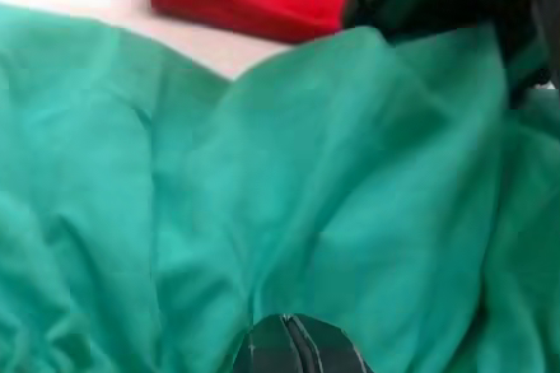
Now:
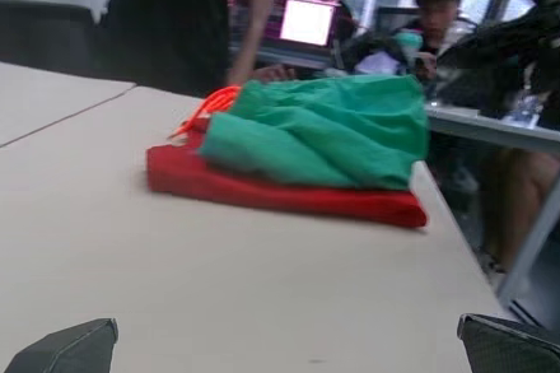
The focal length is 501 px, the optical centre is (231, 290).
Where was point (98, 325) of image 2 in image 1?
on the gripper
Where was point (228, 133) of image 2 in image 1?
out of view
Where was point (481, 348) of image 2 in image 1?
on the gripper
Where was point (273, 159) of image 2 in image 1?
out of view
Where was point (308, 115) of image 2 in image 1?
out of view
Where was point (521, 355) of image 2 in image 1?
on the gripper
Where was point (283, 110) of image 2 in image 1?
out of view
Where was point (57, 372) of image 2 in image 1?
on the gripper
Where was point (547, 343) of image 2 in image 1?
on the gripper
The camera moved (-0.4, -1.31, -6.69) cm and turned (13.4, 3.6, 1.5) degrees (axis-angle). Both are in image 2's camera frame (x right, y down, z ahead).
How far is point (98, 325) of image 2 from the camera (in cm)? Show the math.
In image 1: it moves with the camera, so can't triangulate
Depth by eye ≈ 9.4 cm
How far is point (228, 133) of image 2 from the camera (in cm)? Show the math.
In image 1: out of view, so can't triangulate
Depth by eye ≈ 39.4 cm
